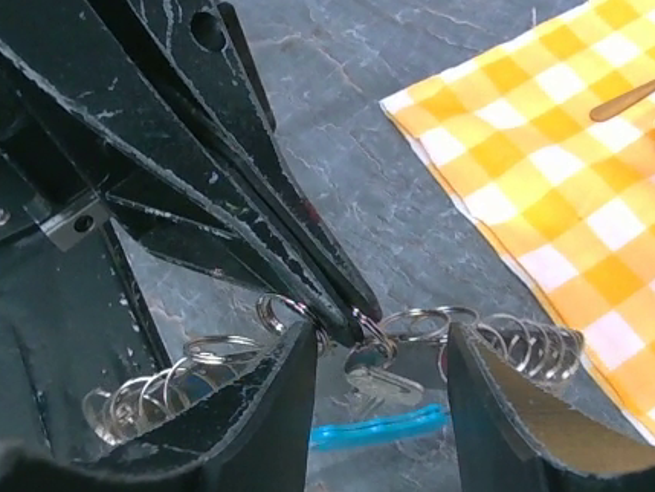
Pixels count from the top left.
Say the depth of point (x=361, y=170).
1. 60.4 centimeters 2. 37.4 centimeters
2. 37.4 centimeters

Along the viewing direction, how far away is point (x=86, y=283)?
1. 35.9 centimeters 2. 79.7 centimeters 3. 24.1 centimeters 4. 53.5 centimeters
1. 35.9 centimeters

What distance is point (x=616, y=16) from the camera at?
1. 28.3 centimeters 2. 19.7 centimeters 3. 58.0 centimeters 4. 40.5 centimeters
4. 40.5 centimeters

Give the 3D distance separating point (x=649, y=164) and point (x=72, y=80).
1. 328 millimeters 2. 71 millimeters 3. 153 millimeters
1. 328 millimeters

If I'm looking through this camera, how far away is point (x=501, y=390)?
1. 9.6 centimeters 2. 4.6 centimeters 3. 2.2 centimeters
1. 9.6 centimeters

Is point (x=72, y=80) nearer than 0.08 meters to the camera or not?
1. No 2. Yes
1. No

